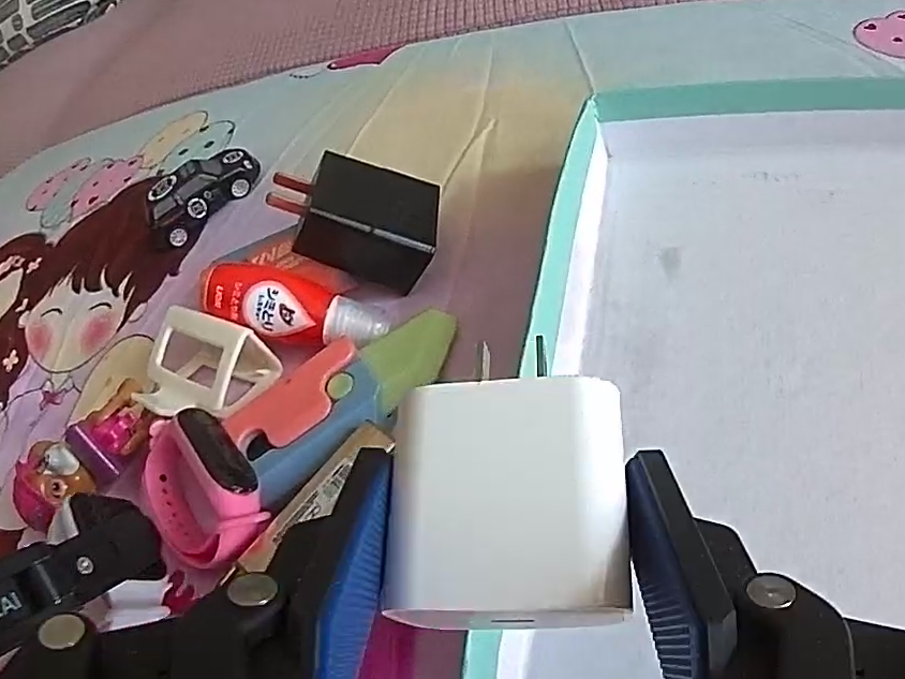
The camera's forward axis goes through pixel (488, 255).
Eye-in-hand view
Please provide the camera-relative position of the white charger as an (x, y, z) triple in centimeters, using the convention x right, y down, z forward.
(0.0, 3.1, 10.4)
